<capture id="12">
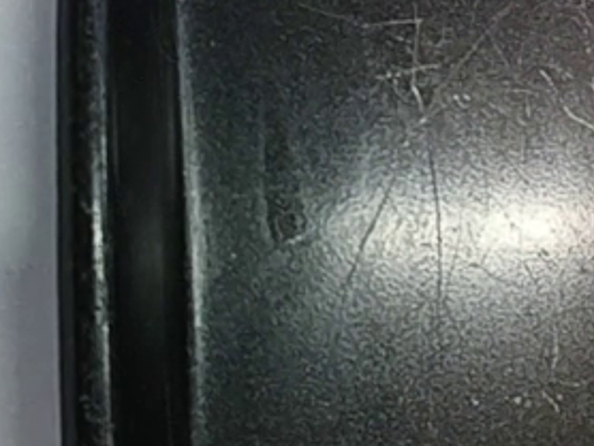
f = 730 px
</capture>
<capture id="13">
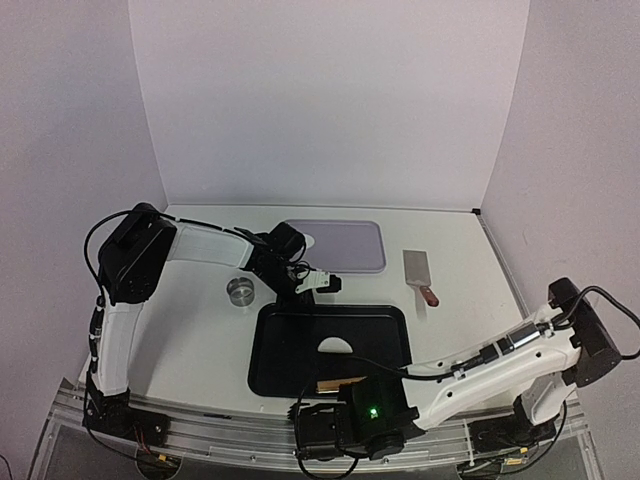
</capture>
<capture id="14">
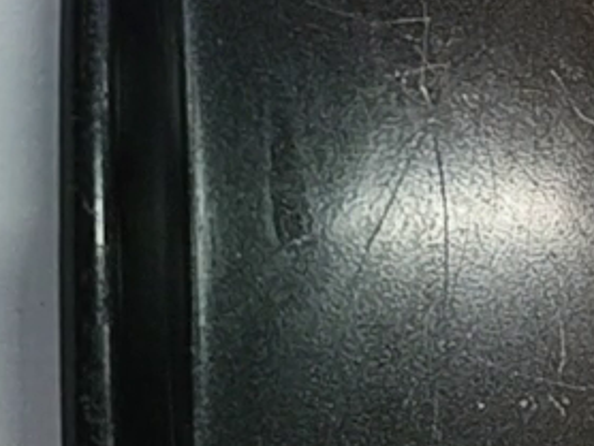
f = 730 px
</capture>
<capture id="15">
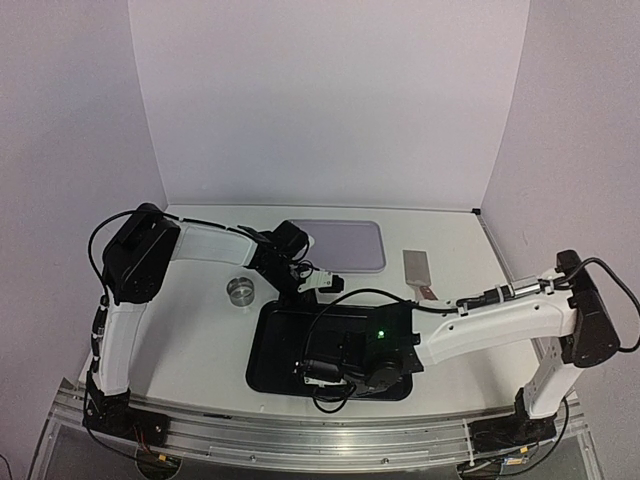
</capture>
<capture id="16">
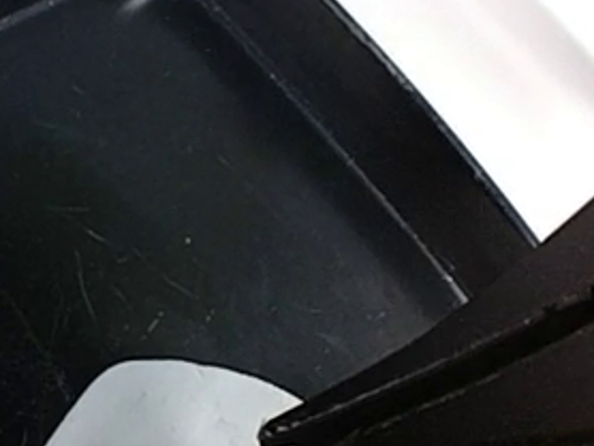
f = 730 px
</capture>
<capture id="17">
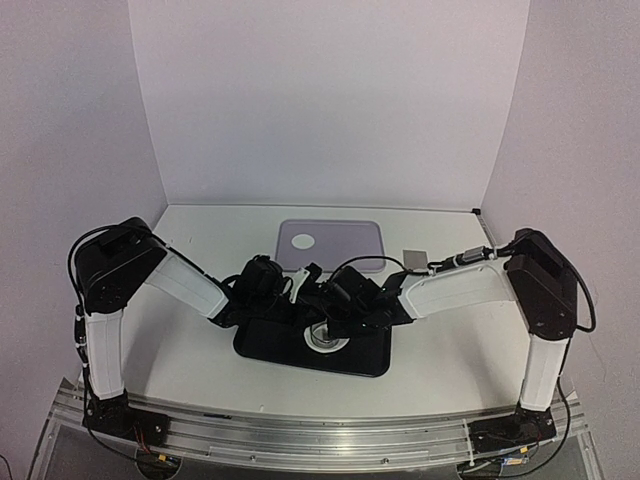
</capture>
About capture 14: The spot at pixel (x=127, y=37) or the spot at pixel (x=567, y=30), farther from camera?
the spot at pixel (x=567, y=30)
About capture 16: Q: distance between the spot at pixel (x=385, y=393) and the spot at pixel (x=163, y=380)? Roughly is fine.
2 in
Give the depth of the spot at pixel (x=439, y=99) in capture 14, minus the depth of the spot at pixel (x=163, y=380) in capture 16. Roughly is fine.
-1 in
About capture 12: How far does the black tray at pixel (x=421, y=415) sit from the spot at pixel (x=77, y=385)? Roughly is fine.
2 in
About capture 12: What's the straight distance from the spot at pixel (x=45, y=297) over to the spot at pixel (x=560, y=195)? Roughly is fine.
3 in
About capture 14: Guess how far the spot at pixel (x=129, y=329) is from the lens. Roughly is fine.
3 in
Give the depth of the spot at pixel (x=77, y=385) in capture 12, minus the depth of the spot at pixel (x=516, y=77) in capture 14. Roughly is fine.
-1 in
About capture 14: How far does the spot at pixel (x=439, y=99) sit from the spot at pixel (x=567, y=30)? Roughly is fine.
1 in
